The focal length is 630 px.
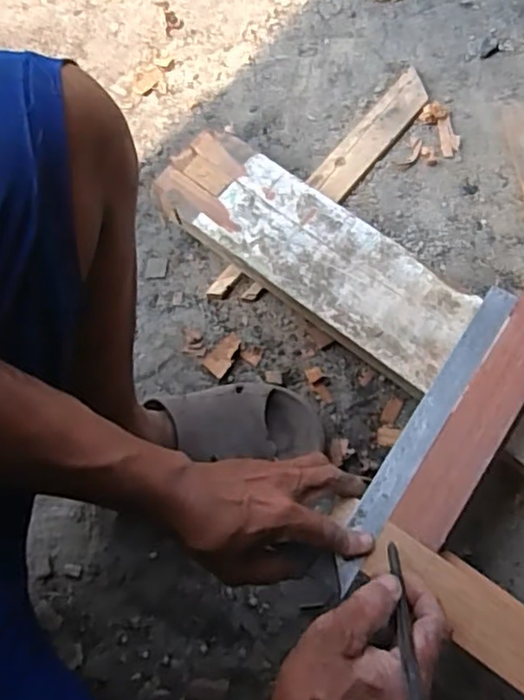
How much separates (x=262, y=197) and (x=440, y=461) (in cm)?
38.1

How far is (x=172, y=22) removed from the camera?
927 mm

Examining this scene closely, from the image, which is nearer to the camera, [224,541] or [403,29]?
[224,541]

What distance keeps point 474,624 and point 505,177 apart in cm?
52.6

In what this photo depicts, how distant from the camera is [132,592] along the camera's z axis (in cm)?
74.0

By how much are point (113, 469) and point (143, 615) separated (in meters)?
0.342

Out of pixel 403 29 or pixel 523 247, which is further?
pixel 403 29

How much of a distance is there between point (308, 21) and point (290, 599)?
30.69 inches

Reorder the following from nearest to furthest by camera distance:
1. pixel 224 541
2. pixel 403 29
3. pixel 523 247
1. pixel 224 541
2. pixel 523 247
3. pixel 403 29

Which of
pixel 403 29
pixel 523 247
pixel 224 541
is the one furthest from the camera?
pixel 403 29

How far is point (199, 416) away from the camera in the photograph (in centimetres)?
72.6

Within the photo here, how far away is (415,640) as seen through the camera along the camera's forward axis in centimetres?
42.3

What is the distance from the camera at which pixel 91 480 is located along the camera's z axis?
18.07 inches

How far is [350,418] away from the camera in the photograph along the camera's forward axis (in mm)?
732

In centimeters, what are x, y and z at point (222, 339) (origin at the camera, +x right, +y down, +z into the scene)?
(-4.4, -1.9, 78.6)

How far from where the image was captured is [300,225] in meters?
0.730

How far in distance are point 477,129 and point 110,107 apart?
54.8cm

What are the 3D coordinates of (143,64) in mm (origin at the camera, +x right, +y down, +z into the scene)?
(-173, -430, 920)

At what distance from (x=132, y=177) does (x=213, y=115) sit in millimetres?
468

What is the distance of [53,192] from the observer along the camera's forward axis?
0.402 m

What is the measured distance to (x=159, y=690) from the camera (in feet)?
2.342

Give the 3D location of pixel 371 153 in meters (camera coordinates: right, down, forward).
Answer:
(0.147, -0.261, 0.792)
